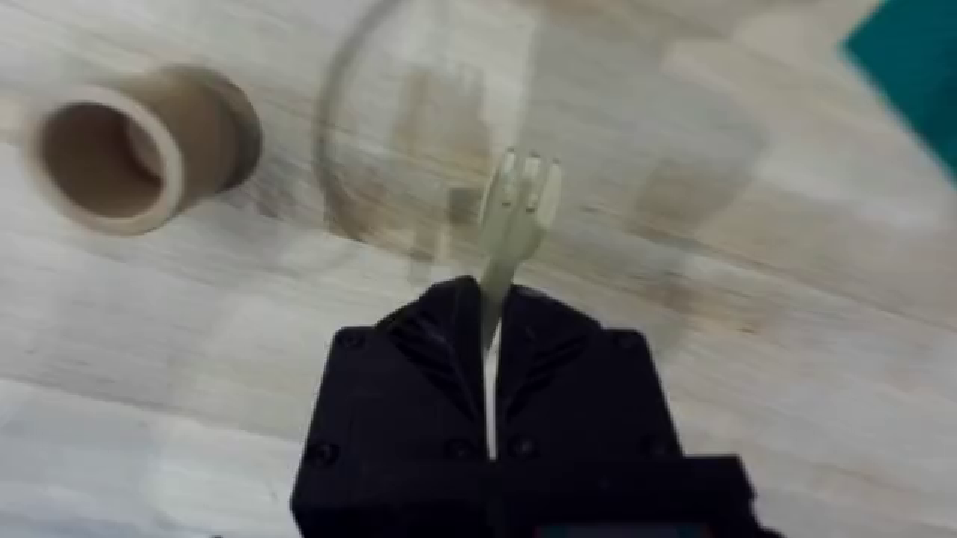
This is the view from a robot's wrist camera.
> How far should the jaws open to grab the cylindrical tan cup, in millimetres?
57 mm
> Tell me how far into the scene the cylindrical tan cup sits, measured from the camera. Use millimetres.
248 mm
